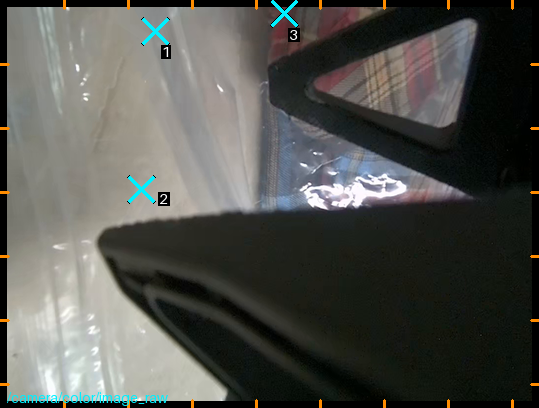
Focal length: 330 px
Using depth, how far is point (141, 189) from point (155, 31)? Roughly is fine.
~0.06 m
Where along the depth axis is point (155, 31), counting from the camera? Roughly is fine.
~0.12 m
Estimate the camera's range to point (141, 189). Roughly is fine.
~0.13 m
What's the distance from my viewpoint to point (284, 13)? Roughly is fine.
~0.14 m
